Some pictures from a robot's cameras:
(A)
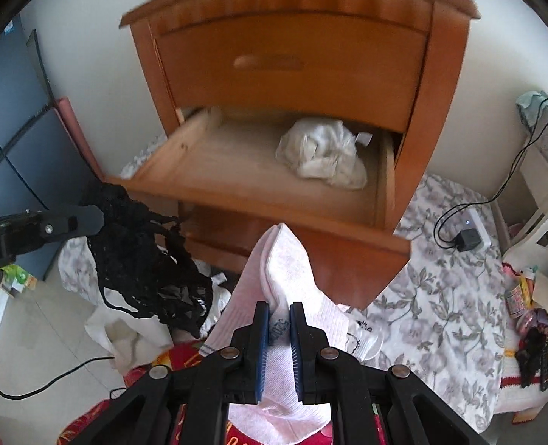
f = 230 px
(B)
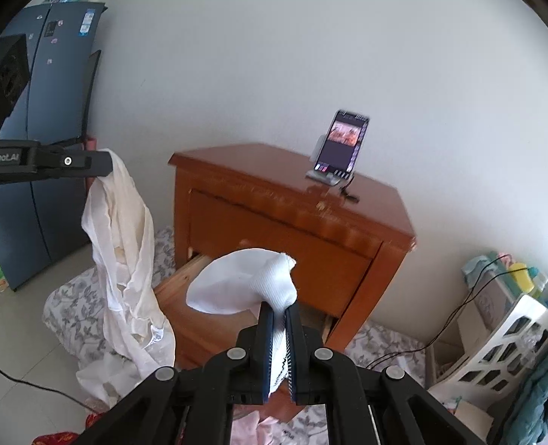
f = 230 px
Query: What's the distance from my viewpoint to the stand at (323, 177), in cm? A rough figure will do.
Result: ~44 centimetres
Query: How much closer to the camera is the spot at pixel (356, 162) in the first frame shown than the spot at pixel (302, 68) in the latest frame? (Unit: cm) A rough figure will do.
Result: 28 centimetres
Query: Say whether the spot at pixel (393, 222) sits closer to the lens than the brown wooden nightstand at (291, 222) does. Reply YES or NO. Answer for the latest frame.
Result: YES
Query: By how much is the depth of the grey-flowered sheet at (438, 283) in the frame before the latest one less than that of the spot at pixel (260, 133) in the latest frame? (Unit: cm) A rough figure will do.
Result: 35 centimetres
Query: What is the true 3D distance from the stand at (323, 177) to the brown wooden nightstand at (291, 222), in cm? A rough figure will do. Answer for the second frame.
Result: ~12 centimetres
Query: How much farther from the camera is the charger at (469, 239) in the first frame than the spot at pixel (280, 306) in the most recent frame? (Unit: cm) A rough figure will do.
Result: 31 centimetres
